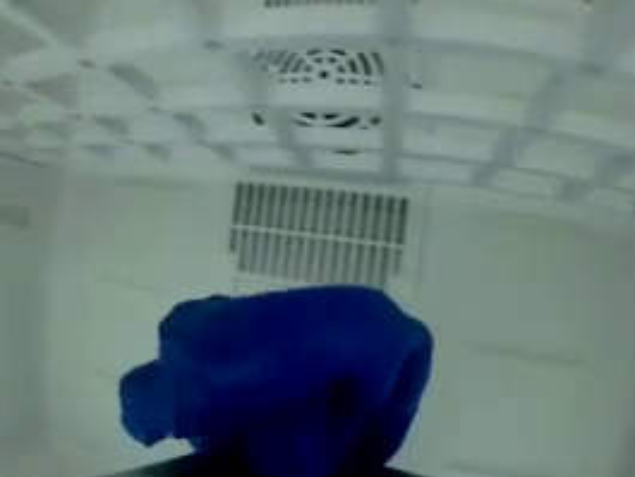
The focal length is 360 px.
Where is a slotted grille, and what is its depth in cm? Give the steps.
Pixel: (319, 231)
Edges: (232, 229), (406, 242)
Apparent size = sqrt((406 - 232)^2 + (242 - 229)^2) = 174 px
True size: about 8.9 cm
Depth = focal length * true size / apparent size = 360 * 8.9 / 174 = 18.4 cm
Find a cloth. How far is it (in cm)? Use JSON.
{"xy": [279, 391], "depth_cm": 7.9}
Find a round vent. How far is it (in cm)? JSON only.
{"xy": [324, 70], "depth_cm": 16.1}
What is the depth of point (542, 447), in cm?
14.4
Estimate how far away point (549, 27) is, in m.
0.04
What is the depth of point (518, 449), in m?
0.15
